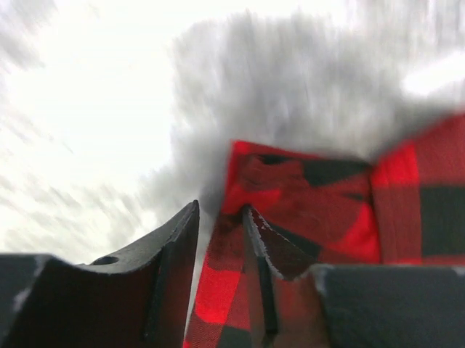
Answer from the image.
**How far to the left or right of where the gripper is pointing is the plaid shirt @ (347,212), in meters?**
Right by 0.070 m

